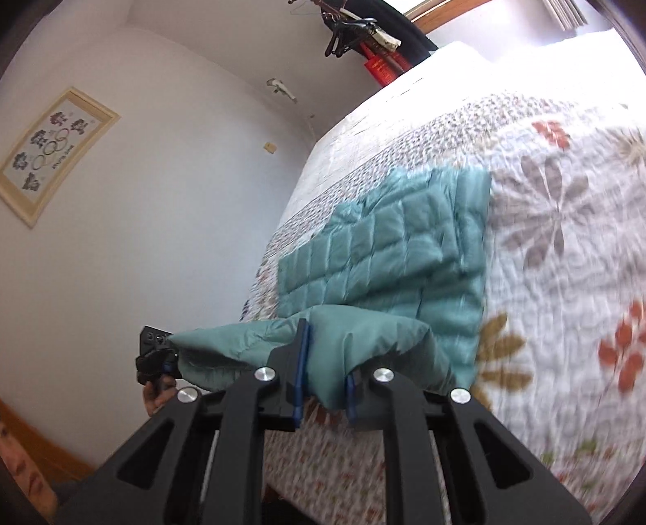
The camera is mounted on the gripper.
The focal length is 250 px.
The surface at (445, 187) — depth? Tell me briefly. It's roughly 313 millimeters from the lens.
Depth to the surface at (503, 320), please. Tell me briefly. 218 millimeters from the camera.
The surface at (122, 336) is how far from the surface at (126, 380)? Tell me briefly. My estimate is 226 millimeters.
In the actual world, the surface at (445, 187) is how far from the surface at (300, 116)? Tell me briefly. Close to 2120 millimeters.
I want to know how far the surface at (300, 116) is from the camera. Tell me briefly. That's 2007 millimeters.
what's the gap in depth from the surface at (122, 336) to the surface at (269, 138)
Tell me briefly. Around 935 millimeters deeper.
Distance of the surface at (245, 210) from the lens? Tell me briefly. Close to 1594 millimeters.
